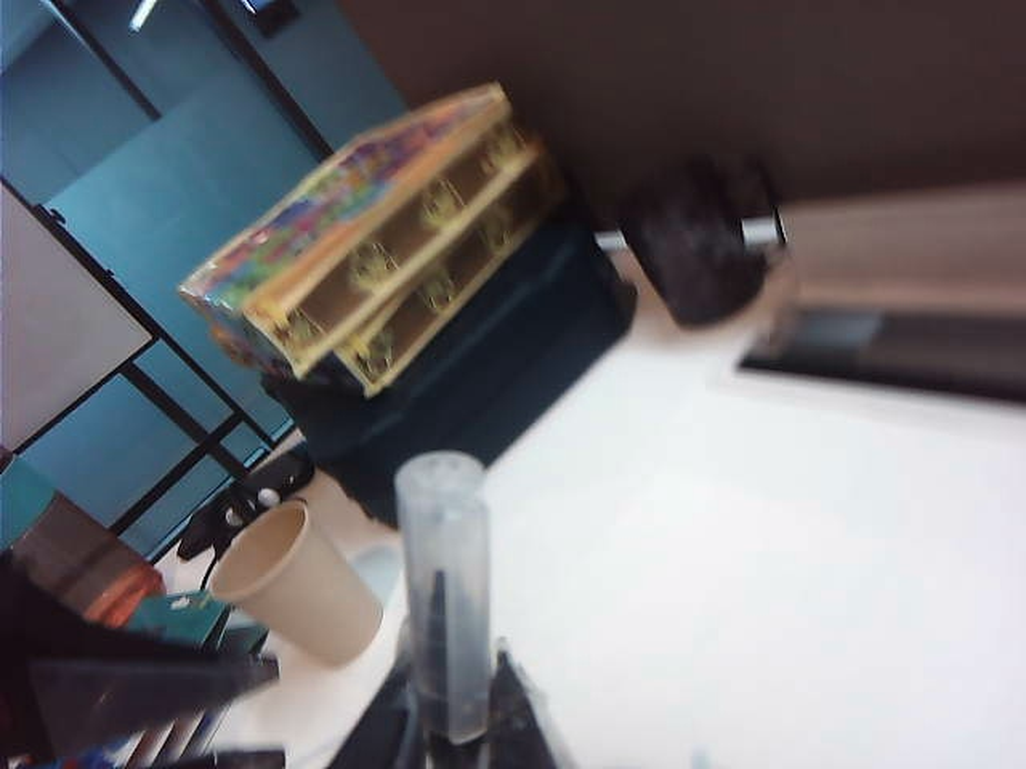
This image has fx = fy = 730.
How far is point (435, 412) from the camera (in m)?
0.527
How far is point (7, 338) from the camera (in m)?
2.181
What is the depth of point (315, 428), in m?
0.575
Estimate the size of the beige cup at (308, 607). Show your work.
Real size ≈ 11.1 cm
Opposite edges: (244, 531), (351, 659)
Size in pixels = √((351 − 244)² + (659 − 531)²) = 167 px
